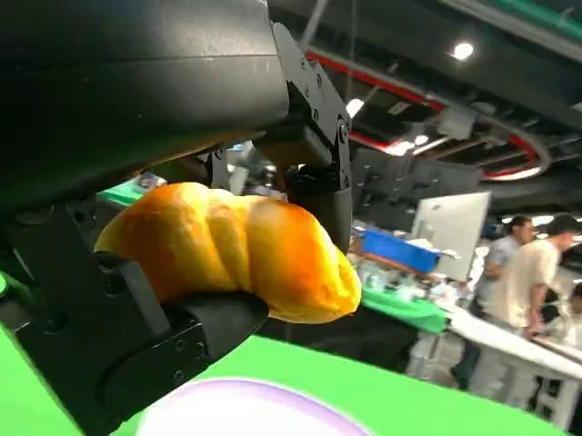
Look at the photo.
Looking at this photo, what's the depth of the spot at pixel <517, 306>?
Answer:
approx. 8.0 feet
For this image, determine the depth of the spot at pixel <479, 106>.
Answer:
approx. 12.6 feet
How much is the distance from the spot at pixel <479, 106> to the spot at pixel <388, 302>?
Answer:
approx. 11.6 feet
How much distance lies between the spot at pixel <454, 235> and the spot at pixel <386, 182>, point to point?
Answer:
approx. 5.0 feet
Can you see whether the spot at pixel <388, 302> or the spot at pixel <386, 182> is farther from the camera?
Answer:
the spot at pixel <386, 182>
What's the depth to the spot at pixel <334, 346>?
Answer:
approx. 3.5 feet
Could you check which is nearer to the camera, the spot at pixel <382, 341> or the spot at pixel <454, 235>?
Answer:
the spot at pixel <382, 341>
